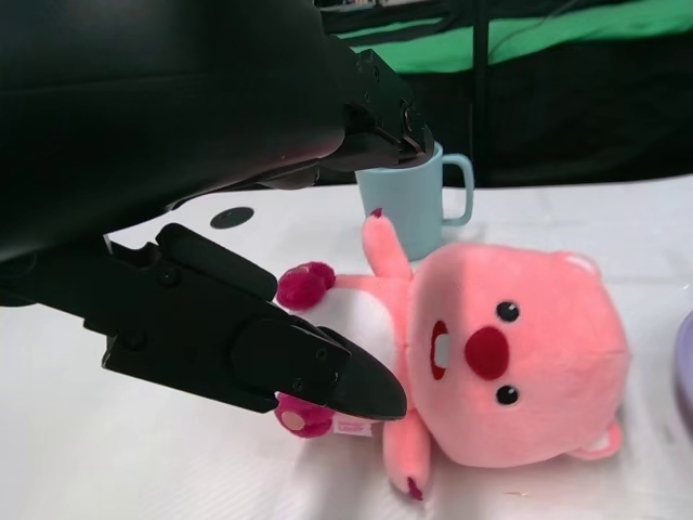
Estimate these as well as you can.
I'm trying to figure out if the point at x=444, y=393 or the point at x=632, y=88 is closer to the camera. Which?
The point at x=444, y=393.

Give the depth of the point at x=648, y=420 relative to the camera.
9.6 in.

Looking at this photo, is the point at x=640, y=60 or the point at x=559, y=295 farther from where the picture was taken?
The point at x=640, y=60.

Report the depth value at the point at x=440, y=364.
7.9 in.

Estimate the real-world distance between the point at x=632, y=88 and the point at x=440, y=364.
27.9 in.

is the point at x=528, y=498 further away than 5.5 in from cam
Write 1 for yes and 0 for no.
1

